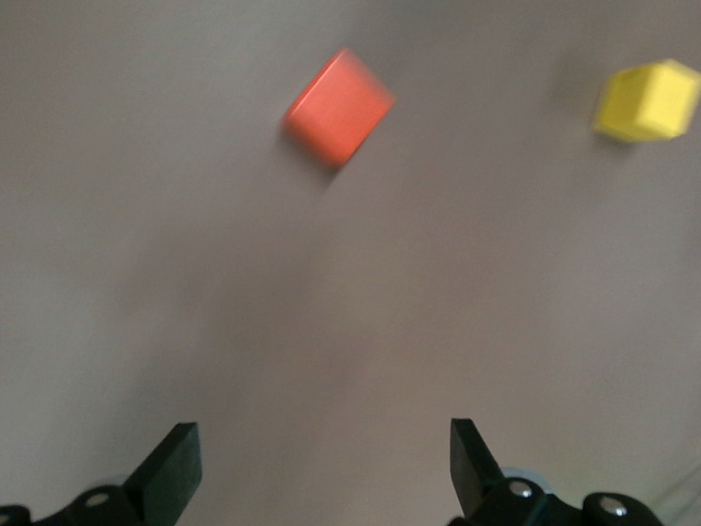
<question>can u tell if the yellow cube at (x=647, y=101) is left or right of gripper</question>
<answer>right</answer>
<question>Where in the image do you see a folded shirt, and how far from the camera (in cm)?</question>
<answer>Not in this picture</answer>
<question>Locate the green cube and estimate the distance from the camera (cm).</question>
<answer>Green cube not found</answer>
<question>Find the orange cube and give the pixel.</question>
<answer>(x=340, y=106)</answer>
